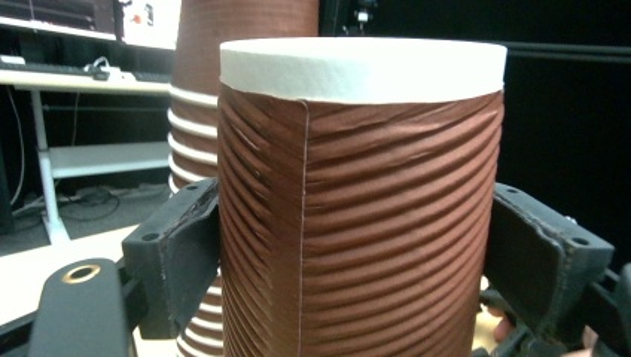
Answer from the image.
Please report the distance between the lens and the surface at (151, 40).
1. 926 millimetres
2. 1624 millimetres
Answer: 2.
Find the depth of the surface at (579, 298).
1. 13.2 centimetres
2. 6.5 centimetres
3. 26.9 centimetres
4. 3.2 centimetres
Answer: 2.
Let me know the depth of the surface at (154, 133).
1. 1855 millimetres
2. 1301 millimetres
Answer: 1.
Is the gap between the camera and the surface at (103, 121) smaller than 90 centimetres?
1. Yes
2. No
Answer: 2.
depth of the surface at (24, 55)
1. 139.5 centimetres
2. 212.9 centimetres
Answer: 1.
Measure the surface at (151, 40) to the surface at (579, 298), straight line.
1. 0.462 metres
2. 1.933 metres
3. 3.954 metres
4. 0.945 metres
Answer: 2.
